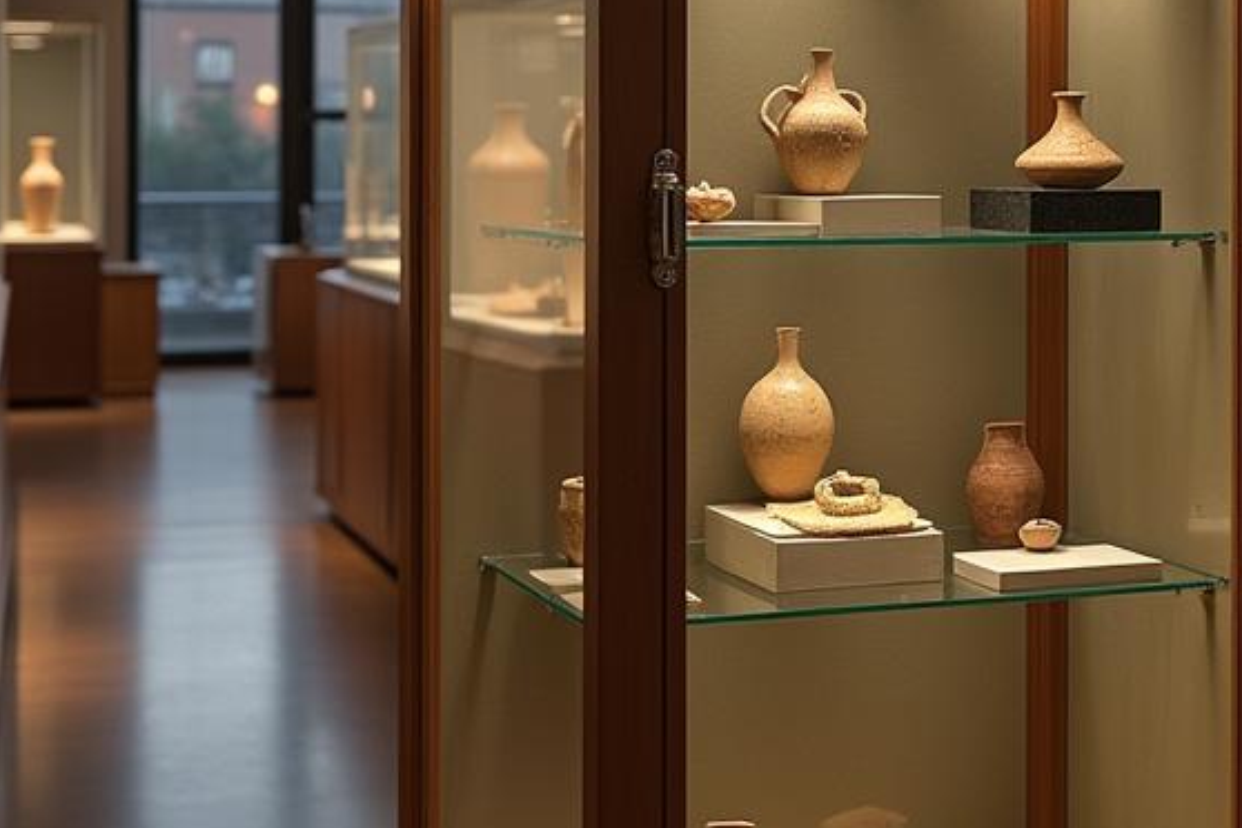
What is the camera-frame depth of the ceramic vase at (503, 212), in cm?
314.6
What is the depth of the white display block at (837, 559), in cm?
295.9
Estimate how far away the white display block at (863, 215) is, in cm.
303.3
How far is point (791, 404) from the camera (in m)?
3.145
